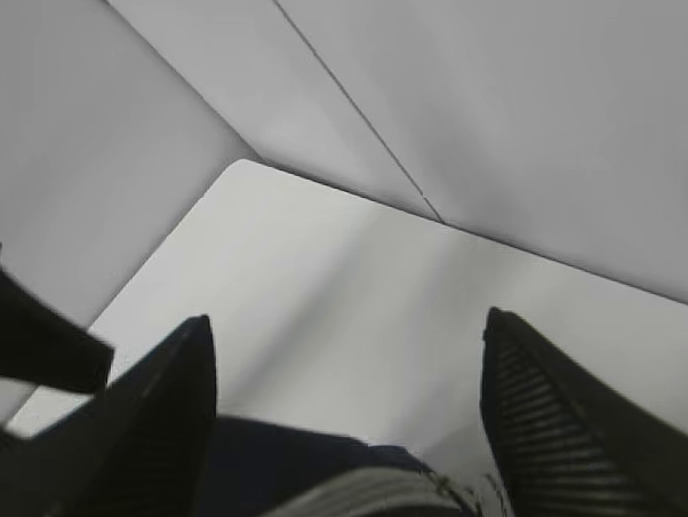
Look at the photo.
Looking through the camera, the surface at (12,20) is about 602 mm away.
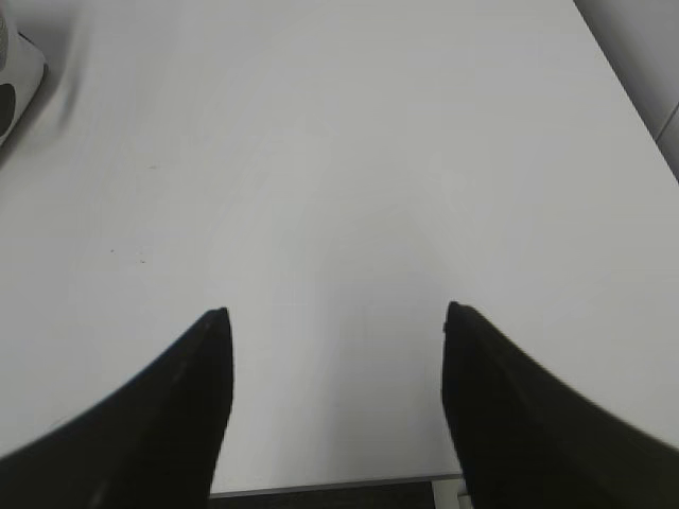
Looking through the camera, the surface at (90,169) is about 445 mm away.
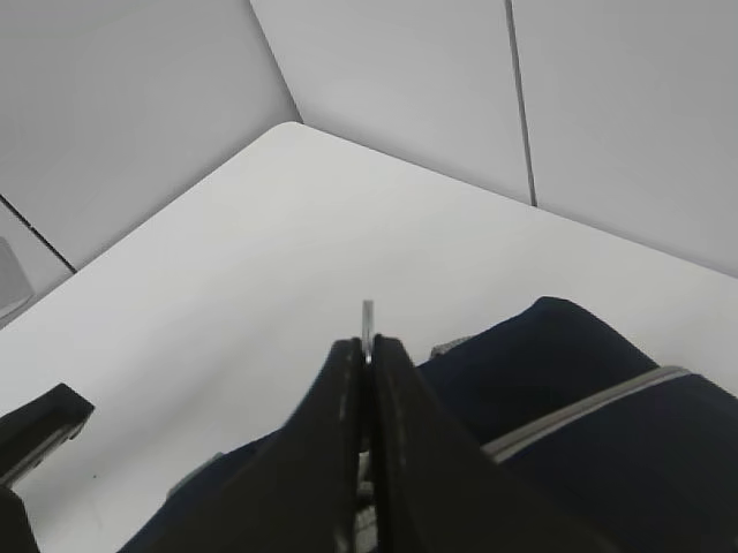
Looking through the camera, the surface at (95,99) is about 634 mm away.
